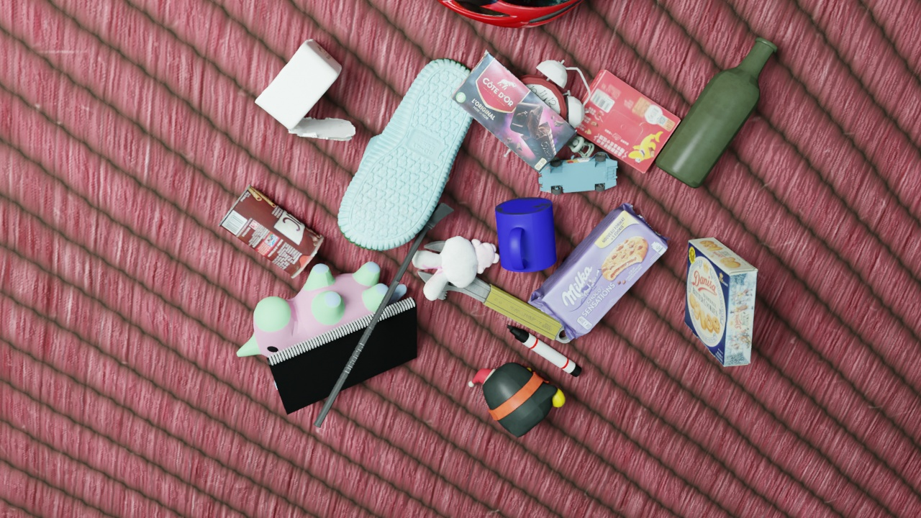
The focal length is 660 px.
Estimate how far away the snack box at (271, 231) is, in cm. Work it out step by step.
Edges: (233, 203), (311, 260)
True size ≈ 13.0 cm
Apparent size = √((311 − 233)² + (260 − 203)²) = 97 px
Depth = focal length × true size / apparent size = 660 × 13.0 / 97 = 88.5 cm
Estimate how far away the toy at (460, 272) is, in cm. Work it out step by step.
Edges: (421, 276), (495, 246)
True size ≈ 11.3 cm
Apparent size = √((495 − 421)² + (276 − 246)²) = 80 px
Depth = focal length × true size / apparent size = 660 × 11.3 / 80 = 93.2 cm
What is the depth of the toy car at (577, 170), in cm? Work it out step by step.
Edges: (539, 175), (617, 170)
True size ≈ 11.0 cm
Apparent size = √((617 − 539)² + (175 − 170)²) = 78 px
Depth = focal length × true size / apparent size = 660 × 11.0 / 78 = 93.1 cm
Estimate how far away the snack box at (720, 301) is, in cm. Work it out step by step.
Edges: (724, 245), (718, 360)
True size ≈ 16.7 cm
Apparent size = √((724 − 718)² + (360 − 245)²) = 115 px
Depth = focal length × true size / apparent size = 660 × 16.7 / 115 = 95.8 cm
